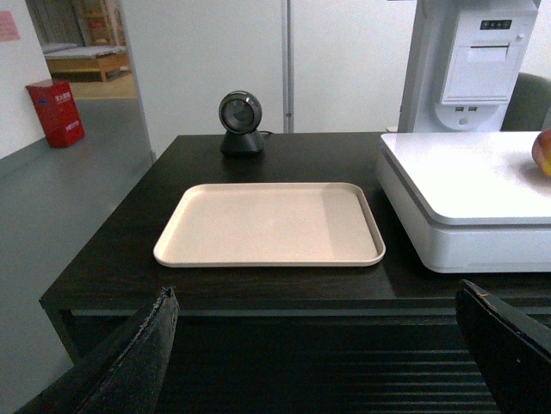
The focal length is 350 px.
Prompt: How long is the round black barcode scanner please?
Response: 13.4 cm.

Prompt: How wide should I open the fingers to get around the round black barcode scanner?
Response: 8.0 cm.

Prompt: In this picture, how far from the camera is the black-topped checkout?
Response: 40.5 cm.

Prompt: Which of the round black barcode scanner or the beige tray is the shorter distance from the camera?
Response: The beige tray.

